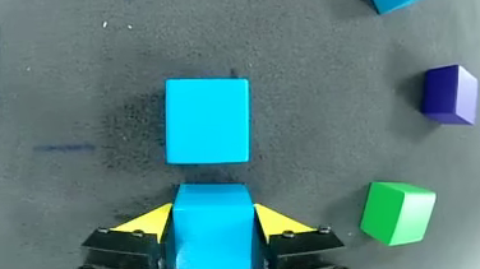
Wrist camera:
Suppose the picture is mirrored top-to-bottom. Is the blue cube at x=207, y=110 then to the left or right of the green cube at x=397, y=208?
(A) right (B) left
B
Pulling a string tight with the green cube at x=397, y=208 as the anchor and the blue cube at x=207, y=110 as the far end, which way does it stretch in the image, left or right?
(A) right (B) left
B
